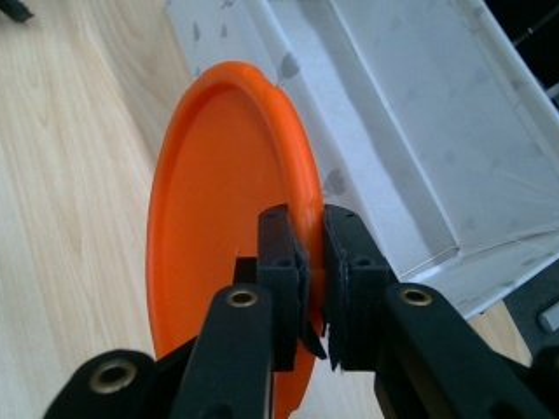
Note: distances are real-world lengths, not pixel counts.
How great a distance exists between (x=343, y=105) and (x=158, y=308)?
40.2 centimetres

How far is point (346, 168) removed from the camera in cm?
25.9

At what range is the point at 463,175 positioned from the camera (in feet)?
1.613

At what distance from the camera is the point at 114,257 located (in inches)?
14.65

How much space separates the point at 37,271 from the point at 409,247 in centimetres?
42.0

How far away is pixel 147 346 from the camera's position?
0.357 meters

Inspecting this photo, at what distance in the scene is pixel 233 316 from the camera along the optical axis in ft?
0.218

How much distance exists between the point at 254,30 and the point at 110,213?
8.94 inches

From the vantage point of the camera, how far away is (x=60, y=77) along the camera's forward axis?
0.417 metres

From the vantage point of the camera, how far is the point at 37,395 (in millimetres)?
316

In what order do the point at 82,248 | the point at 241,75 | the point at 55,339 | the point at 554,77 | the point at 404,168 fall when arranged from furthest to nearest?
the point at 554,77
the point at 404,168
the point at 82,248
the point at 55,339
the point at 241,75

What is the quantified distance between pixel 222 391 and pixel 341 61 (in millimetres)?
578

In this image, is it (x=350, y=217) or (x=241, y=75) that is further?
(x=241, y=75)

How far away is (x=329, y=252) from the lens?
0.301ft

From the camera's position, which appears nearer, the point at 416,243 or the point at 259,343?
the point at 259,343

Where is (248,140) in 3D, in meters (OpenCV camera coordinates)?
(-0.015, -0.033, 0.181)

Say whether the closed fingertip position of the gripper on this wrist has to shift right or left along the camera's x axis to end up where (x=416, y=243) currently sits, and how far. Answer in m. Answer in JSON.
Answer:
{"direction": "right", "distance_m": 0.172}

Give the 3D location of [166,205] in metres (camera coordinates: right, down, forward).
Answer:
(-0.072, -0.003, 0.243)

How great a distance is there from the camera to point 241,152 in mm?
186

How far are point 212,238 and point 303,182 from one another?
0.352 ft

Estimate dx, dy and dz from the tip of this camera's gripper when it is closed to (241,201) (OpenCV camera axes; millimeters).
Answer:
(-26, -10, 75)

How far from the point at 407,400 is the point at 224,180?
0.150 m

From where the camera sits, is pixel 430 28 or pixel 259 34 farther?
pixel 430 28

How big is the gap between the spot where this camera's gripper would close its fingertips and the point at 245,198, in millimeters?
78

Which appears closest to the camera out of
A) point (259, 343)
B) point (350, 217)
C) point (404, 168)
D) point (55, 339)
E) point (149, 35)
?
point (259, 343)

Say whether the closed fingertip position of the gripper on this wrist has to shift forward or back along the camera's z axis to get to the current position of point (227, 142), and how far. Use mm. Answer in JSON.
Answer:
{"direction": "forward", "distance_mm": 82}

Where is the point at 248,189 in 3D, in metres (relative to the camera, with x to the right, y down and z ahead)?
(-0.015, -0.010, 0.182)
